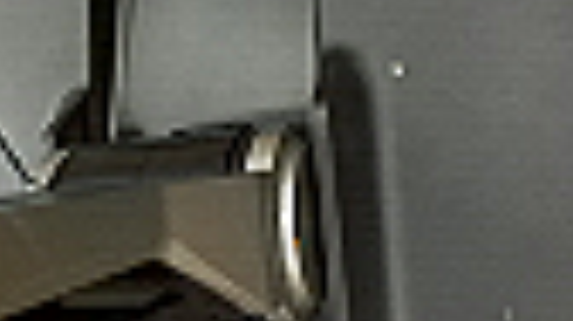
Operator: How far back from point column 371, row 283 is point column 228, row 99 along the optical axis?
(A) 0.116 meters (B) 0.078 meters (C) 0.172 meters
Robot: (B) 0.078 meters
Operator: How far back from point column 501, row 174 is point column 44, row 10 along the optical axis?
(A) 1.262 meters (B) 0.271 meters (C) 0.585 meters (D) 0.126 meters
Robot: (D) 0.126 meters
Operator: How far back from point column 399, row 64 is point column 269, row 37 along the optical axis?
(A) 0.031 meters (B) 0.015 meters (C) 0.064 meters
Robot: (C) 0.064 meters
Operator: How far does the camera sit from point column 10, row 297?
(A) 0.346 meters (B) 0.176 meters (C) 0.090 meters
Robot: (B) 0.176 meters
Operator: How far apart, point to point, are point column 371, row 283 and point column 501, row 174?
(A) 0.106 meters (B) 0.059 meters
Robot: (A) 0.106 meters
